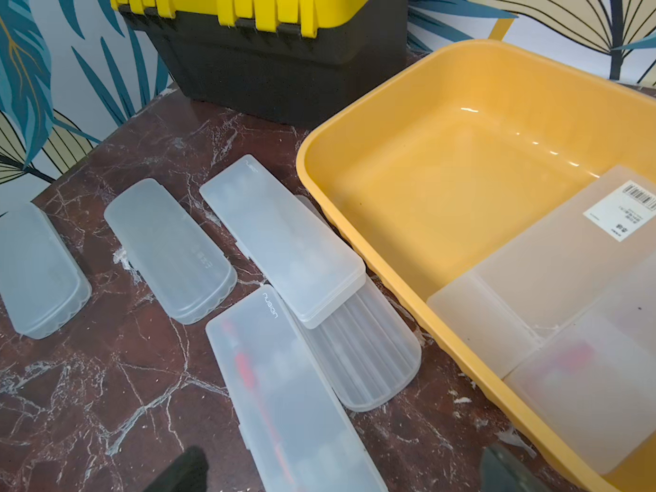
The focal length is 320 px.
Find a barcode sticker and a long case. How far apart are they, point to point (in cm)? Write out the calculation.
Barcode sticker: at (625, 210), depth ≈ 25.3 cm
Long case: at (298, 427), depth ≈ 23.3 cm
Difference across the image ≈ 29.8 cm
Depth difference = 25.3 - 23.3 = 2.0 cm
Distance = √(difference across the image² + depth difference²) = √(29.8² + 2.0²) = 29.9 cm
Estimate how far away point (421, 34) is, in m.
0.488
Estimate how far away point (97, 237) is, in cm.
40.3
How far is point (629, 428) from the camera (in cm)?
18.8
